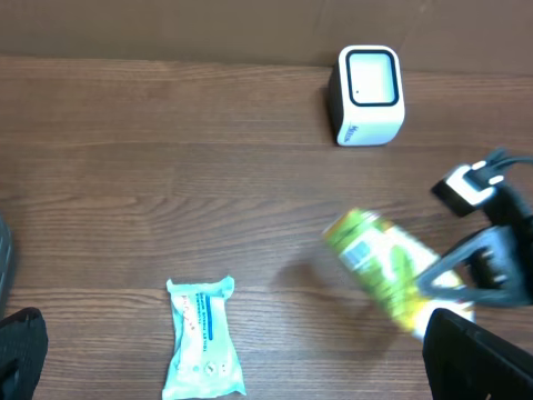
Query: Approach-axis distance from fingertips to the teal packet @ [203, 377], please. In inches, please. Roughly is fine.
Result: approximately 7 inches
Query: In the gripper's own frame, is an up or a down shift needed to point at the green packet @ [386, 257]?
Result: down
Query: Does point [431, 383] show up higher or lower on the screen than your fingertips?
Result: lower
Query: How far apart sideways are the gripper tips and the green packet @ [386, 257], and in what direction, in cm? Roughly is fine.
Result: right: 13 centimeters
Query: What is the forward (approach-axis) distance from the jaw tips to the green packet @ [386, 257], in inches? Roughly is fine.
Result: approximately 7 inches
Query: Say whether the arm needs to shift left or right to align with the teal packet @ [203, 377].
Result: left
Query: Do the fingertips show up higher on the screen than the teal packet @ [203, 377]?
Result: yes
